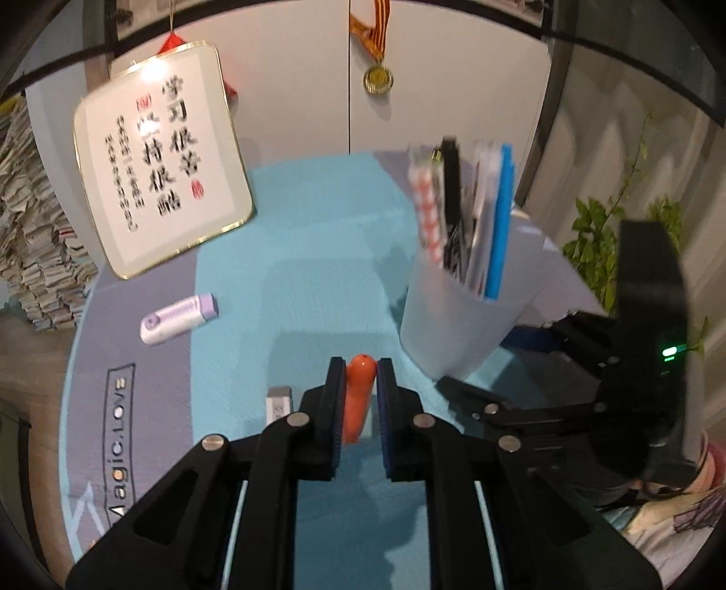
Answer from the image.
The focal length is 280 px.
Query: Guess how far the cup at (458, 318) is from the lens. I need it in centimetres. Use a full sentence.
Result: The camera's distance to the cup at (458, 318) comes out to 12.6 cm.
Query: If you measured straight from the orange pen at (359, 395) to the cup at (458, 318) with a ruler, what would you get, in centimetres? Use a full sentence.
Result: The orange pen at (359, 395) and the cup at (458, 318) sit about 5.9 cm from each other.
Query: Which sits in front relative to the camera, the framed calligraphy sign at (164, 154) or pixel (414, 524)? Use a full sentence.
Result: The framed calligraphy sign at (164, 154) and pixel (414, 524) differ in depth, and the closer of them is pixel (414, 524).
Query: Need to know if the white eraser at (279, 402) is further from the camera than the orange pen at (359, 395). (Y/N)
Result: Y.
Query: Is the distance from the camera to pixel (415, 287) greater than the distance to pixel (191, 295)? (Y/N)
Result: N.
